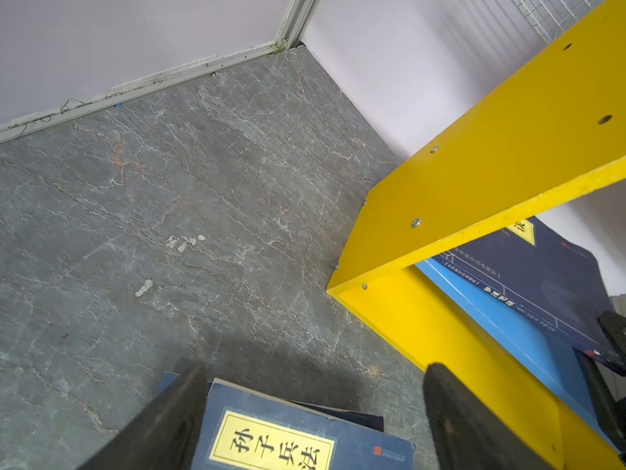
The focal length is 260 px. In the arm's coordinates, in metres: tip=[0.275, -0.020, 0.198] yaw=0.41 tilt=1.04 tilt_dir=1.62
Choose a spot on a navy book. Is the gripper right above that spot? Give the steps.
Navy book: pixel (259, 433)
Spot straight below the gripper: (198, 380)
Error right in the image ≈ 0.038 m
Error up in the image ≈ -0.033 m
Image right, in the arm's axes = (cos(yaw), sin(yaw)) = (cos(0.41), sin(0.41)) = (0.917, 0.399)
Image up, in the arm's axes = (-sin(yaw), cos(yaw)) = (-0.399, 0.917)
Move = error right × image right + error up × image up = 0.038 × (0.917, 0.399) + (-0.033) × (-0.399, 0.917) = (0.048, -0.015) m
Target = tip + move = (0.275, -0.020) + (0.048, -0.015) = (0.323, -0.035) m
Length of the move = √(0.048² + (-0.015)²) = 0.050 m
Lined up (within 0.02 m)? 0.050 ≥ 0.02, so no
